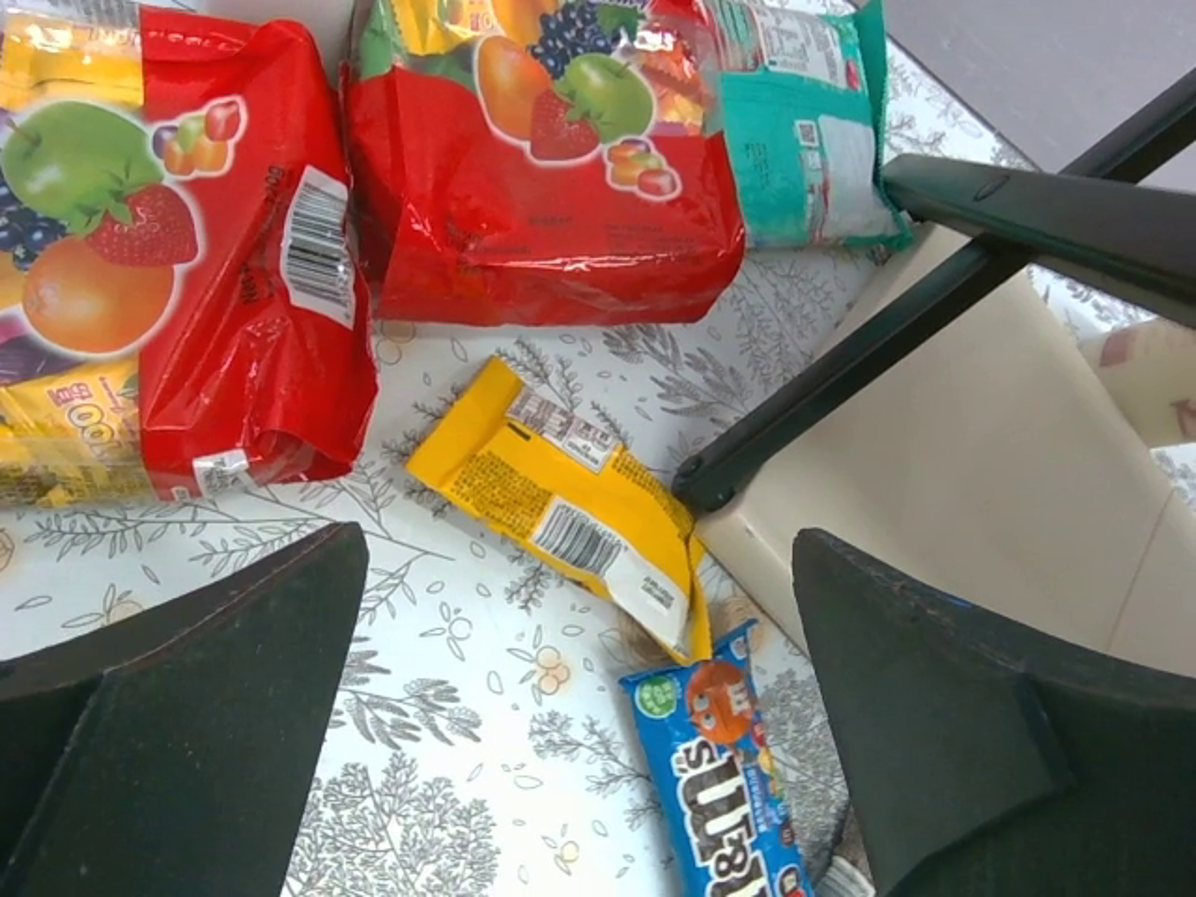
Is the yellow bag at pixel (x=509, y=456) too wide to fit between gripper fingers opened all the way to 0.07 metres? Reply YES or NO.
NO.
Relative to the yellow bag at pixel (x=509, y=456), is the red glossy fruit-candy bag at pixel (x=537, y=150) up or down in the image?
Up.
